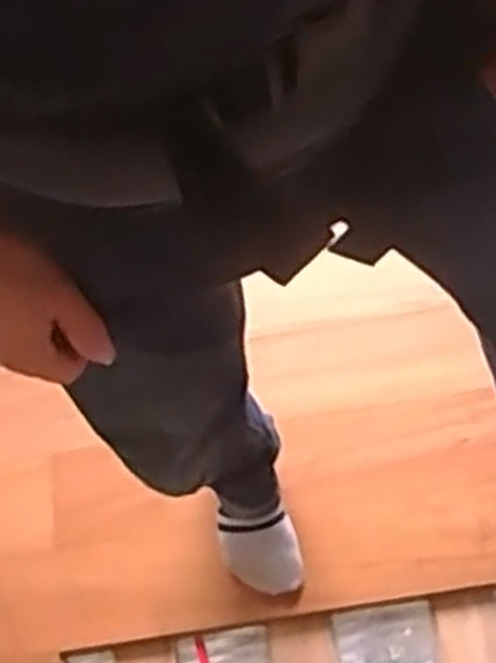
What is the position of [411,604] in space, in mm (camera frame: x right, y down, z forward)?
(223, 373, 1322)

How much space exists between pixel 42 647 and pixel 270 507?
363 mm

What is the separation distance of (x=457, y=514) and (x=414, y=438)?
0.130m

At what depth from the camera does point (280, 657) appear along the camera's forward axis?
4.312ft

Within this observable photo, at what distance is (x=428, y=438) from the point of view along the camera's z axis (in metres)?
1.422

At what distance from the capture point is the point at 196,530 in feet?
4.515

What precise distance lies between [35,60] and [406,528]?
1.123 meters

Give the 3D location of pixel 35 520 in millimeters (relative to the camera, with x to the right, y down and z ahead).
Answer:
(-302, 275, 1449)

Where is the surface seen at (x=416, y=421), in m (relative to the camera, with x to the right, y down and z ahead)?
(0.248, 0.133, 1.437)

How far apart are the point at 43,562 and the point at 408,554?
0.514m

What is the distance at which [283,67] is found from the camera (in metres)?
0.372

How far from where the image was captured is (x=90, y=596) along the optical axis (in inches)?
54.33

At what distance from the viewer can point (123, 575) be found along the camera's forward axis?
1.382 metres

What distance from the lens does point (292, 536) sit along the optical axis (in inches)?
52.81

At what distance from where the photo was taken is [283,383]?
151.9cm

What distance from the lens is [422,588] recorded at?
1.329 metres
